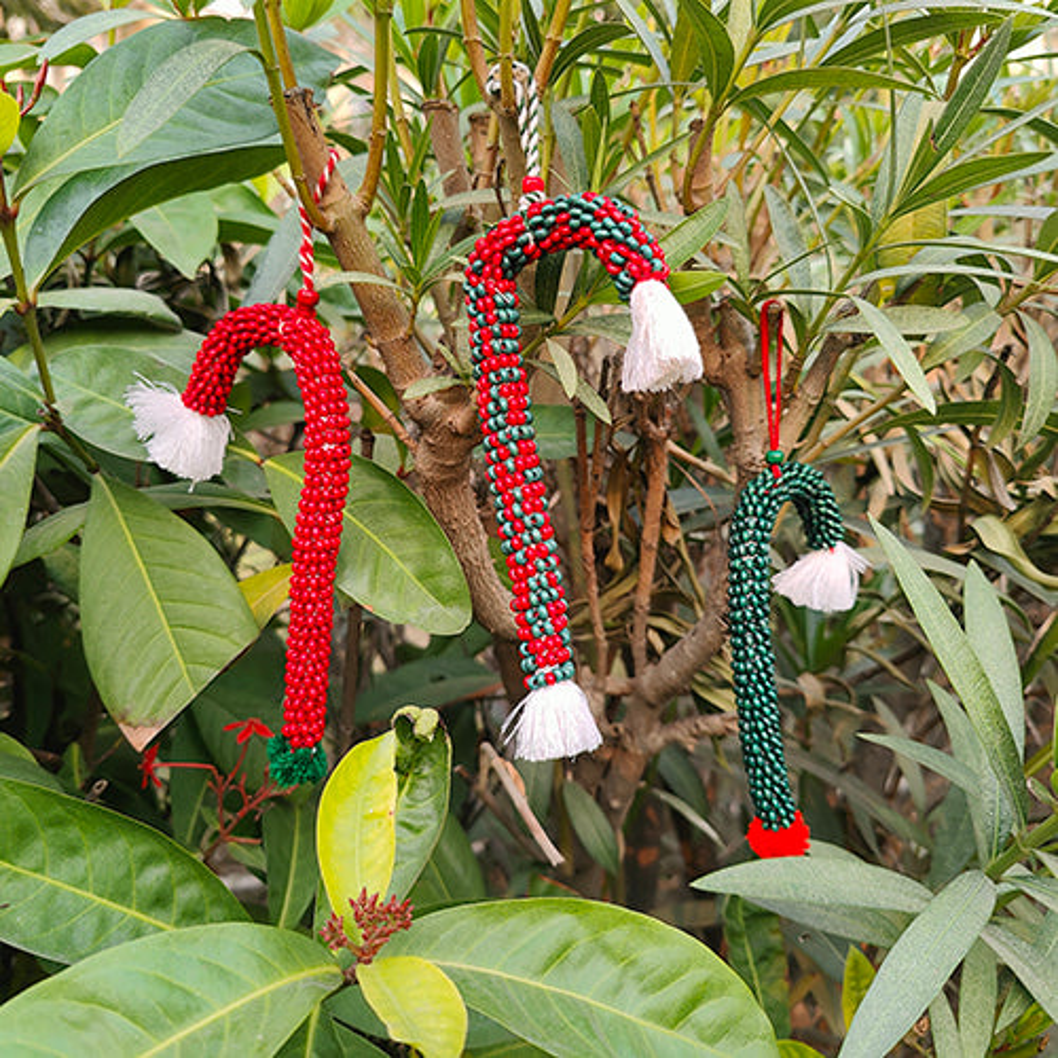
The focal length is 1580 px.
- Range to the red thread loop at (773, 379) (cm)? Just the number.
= 52.1
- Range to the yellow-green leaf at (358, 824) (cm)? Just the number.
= 42.2
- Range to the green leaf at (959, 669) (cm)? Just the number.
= 42.7
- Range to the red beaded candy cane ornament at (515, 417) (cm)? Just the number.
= 42.5
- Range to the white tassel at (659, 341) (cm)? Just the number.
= 40.0
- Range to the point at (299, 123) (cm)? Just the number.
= 42.9
